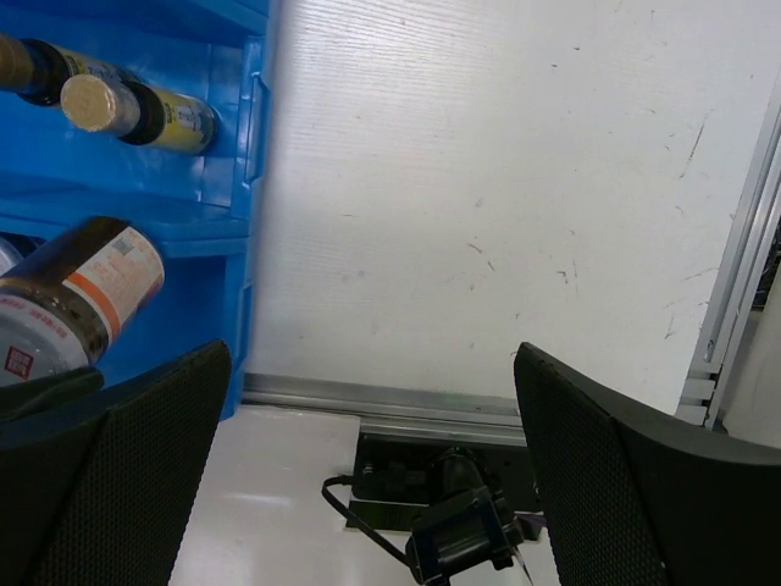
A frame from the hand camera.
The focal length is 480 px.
* **the blue bin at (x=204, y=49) distance (gripper tips):** 13 in.
